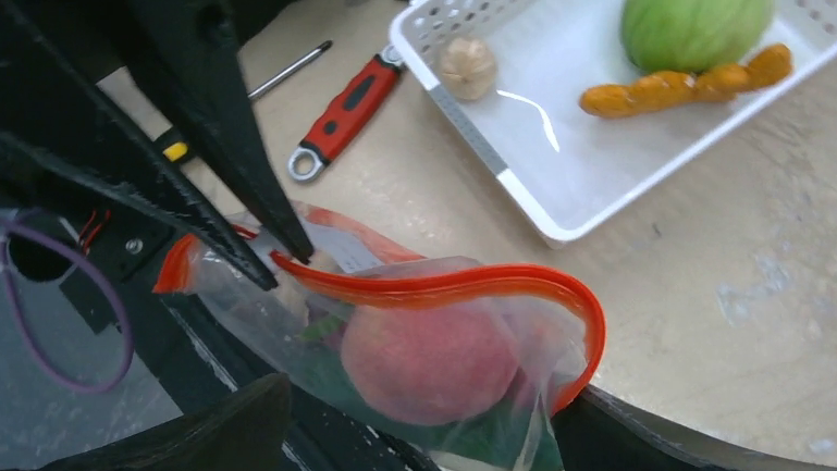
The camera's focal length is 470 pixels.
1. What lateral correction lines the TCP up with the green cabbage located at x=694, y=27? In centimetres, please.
right: 19.0 centimetres
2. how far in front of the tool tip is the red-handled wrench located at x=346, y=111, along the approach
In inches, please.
about 12.4 inches
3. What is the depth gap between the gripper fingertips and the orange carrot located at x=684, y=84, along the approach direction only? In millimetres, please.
about 245 millimetres
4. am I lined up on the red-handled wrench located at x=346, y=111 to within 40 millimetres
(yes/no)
no
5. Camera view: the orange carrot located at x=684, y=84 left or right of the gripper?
right
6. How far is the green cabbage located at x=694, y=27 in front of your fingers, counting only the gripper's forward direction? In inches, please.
about 10.1 inches
